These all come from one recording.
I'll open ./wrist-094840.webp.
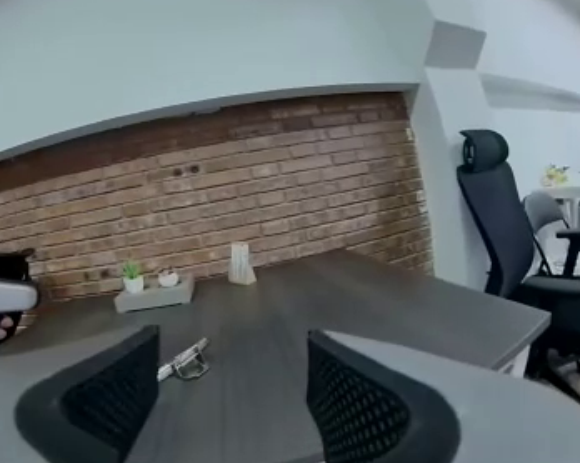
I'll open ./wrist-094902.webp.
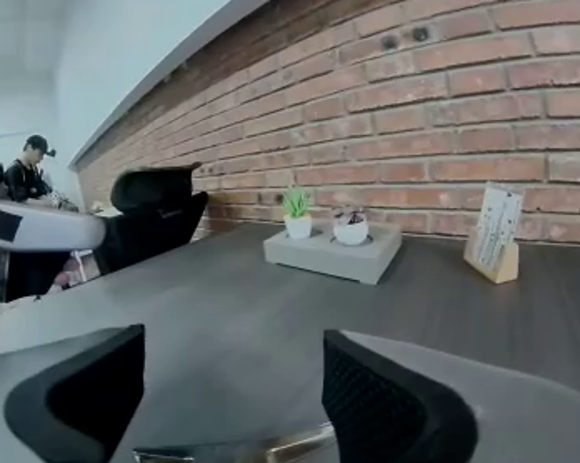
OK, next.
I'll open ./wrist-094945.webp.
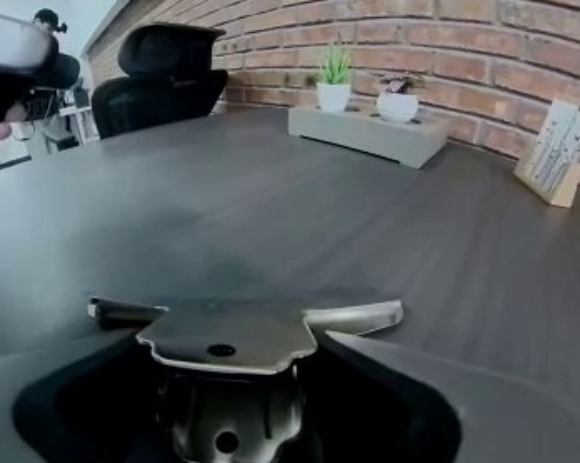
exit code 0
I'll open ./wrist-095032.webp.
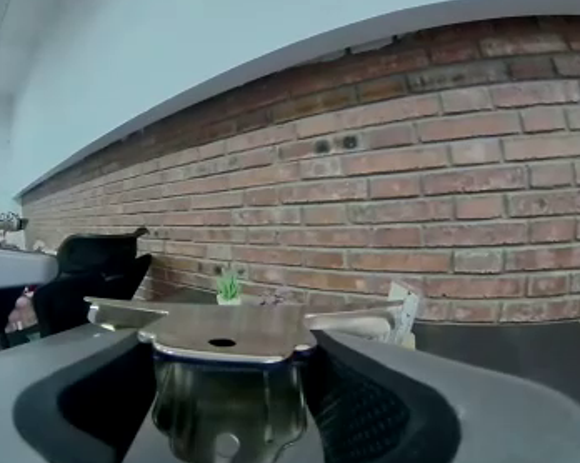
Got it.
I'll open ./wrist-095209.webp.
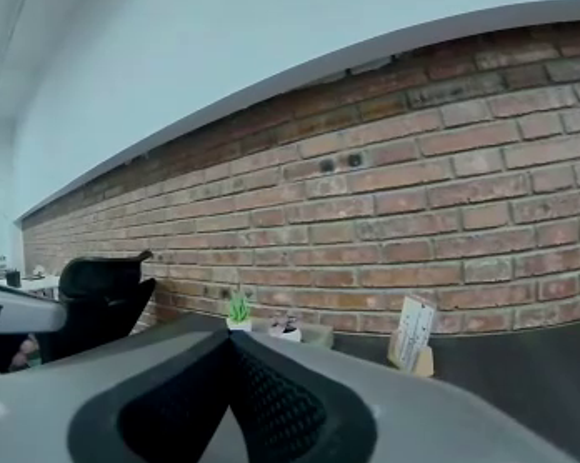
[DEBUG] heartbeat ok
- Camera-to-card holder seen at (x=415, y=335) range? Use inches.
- 18.1 in.
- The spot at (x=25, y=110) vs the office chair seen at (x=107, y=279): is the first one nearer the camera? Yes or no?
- No.
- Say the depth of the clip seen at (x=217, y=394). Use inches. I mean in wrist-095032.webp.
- 3.4 in.
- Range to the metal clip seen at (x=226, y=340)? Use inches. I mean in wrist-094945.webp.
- 3.7 in.
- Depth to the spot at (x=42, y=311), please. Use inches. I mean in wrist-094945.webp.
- 4.3 in.
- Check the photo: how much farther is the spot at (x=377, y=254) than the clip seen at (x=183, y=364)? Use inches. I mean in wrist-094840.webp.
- 30.9 in.
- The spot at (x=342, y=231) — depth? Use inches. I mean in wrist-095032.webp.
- 25.5 in.
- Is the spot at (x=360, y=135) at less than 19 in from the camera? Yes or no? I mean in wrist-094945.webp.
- Yes.
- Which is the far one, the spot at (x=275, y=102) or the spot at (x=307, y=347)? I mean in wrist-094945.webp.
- The spot at (x=275, y=102).
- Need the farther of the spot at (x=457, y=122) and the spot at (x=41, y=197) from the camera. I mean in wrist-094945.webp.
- The spot at (x=457, y=122).
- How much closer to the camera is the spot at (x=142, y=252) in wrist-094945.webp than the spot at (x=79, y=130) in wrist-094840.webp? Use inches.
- 20.1 in.
